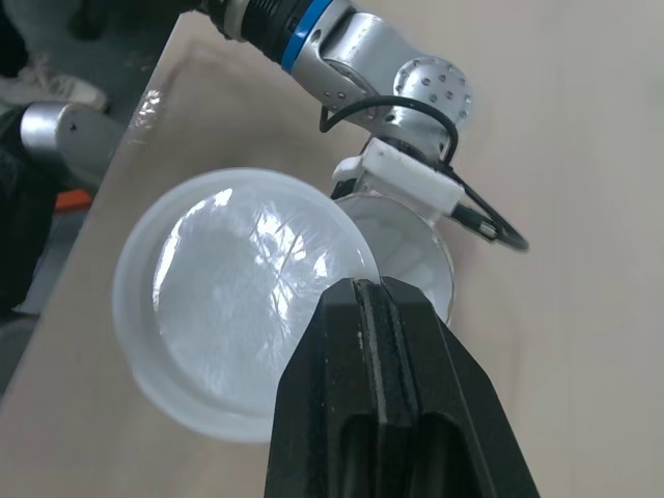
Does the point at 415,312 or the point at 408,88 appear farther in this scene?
the point at 408,88

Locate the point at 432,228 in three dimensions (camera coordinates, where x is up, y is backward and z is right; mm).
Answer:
(12, -204, 50)

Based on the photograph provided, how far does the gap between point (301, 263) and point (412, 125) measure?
0.552 feet

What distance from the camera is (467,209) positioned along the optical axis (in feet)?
0.730

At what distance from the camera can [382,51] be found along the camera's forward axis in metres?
0.262

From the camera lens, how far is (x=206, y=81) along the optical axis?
321 millimetres

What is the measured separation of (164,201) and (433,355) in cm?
8.0

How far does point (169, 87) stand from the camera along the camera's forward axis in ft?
1.021

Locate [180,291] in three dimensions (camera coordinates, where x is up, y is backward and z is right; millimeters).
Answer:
(-10, -108, -40)

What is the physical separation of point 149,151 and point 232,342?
23.5 cm

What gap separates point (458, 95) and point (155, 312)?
0.763ft

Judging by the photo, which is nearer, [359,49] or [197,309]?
[197,309]

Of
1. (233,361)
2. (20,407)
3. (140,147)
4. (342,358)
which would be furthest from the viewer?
(140,147)

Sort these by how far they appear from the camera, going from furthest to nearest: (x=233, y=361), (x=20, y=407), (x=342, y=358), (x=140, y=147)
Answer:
(x=140, y=147)
(x=20, y=407)
(x=233, y=361)
(x=342, y=358)

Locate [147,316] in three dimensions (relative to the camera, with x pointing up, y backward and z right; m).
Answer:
(-0.017, -0.107, -0.049)

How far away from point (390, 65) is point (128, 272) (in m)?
0.221

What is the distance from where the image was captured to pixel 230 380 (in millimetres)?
104

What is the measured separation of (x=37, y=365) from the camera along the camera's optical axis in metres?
0.229

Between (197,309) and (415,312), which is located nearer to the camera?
(415,312)

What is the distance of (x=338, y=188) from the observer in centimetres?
22.4

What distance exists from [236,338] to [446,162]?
0.640 feet

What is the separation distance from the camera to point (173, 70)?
12.49 inches

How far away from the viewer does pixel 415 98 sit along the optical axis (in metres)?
0.252
